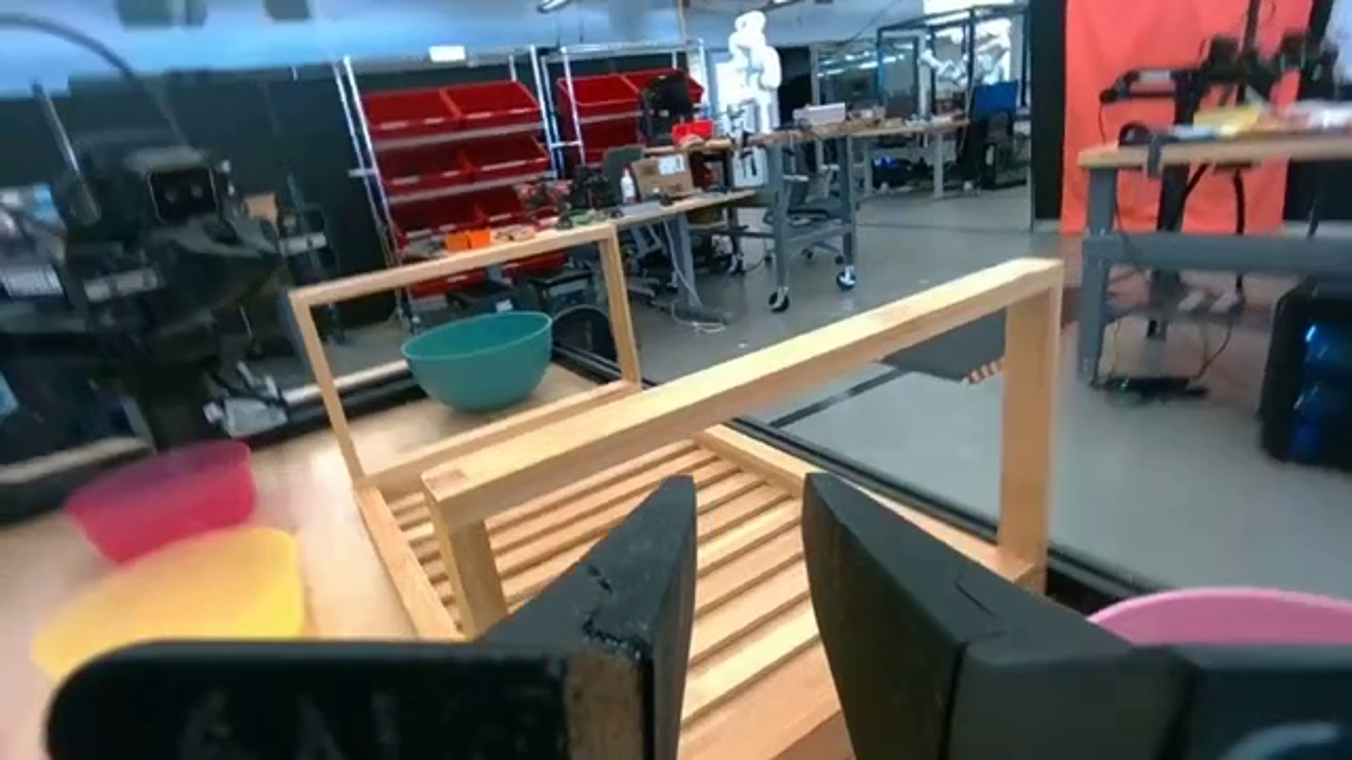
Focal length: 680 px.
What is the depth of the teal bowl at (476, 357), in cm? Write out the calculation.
True span ≈ 12.8 cm
Edges: (416, 377), (551, 350)
Span in pixels = sqrt((551 - 416)^2 + (377 - 350)^2) = 138 px
Distance from the camera = focal length * true span / span in pixels = 680 * 12.8 / 138 = 63.1 cm
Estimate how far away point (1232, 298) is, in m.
2.31
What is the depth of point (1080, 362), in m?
2.58
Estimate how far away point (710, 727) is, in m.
0.28
